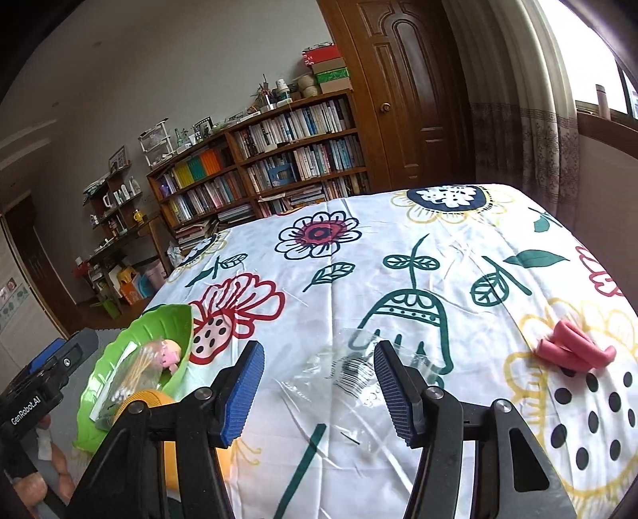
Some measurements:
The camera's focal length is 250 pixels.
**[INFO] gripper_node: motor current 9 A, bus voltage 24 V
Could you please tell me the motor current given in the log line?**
The motor current is 9 A.

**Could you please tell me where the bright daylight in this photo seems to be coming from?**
It comes from the window at the upper right.

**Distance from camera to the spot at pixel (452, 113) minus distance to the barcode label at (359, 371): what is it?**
approximately 41.1 in

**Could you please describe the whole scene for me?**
A table with a floral-patterned cloth fills the foreground, with a basket, a clear plastic bag and a small pink object on it, and dark gripper jaws at the bottom edge. Behind it are wooden bookshelves full of books, a brown wooden door and a curtained window.

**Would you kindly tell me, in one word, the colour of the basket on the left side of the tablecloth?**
Green

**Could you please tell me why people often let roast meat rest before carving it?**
Resting lets the juices settle back through the meat so that it loses less of them when carved.

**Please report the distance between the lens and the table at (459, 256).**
approximately 10.6 in

